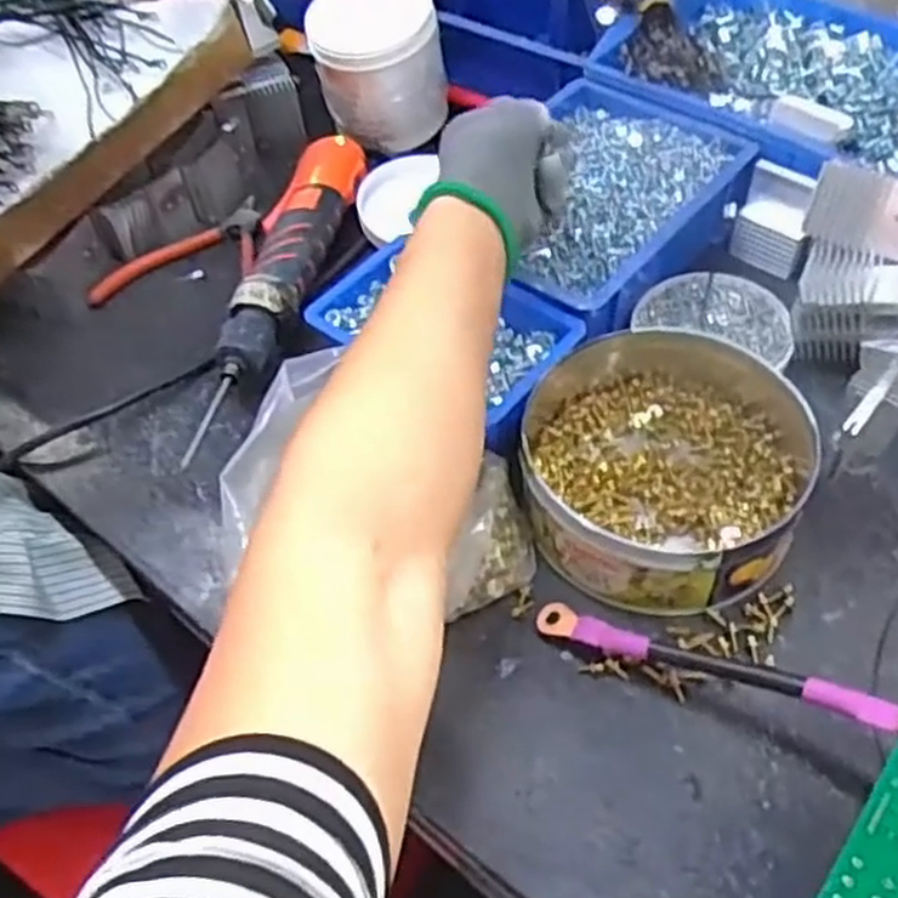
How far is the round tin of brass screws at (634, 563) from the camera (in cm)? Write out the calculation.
Opposite edges: (518, 461), (821, 461)
Actual size across the line of sight ≈ 16.7 cm
Size in pixels = 821 - 518 = 303 px
Focal length ≈ 920 px
Depth = focal length · actual size / size in pixels = 920 · 16.7 / 303 = 50.7 cm
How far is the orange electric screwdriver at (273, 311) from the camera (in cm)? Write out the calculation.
Opposite edges: (343, 137), (187, 468)
Actual size across the line of sight ≈ 24.5 cm
Size in pixels = √((343 - 187)² + (468 - 137)²) = 366 px
Depth = focal length · actual size / size in pixels = 920 · 24.5 / 366 = 61.6 cm
